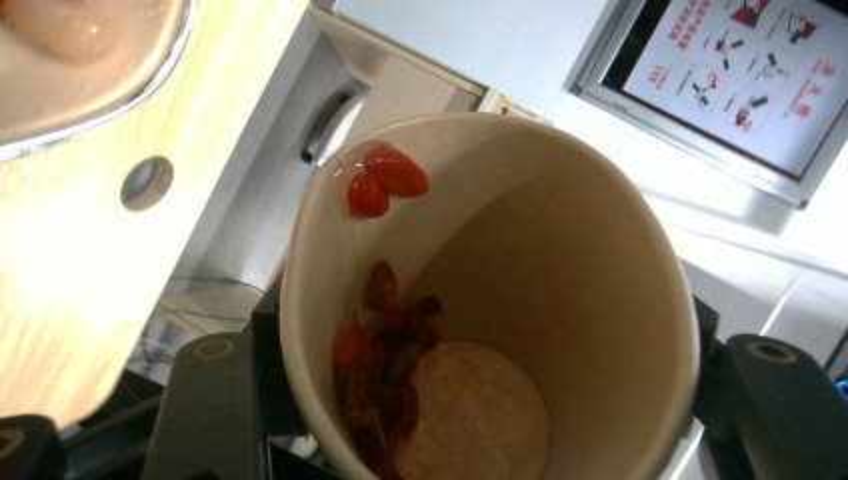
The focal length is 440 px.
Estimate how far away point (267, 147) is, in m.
1.66
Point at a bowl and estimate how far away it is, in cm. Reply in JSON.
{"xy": [531, 241], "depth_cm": 12.2}
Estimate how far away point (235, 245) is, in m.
1.82
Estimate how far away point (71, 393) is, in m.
0.39
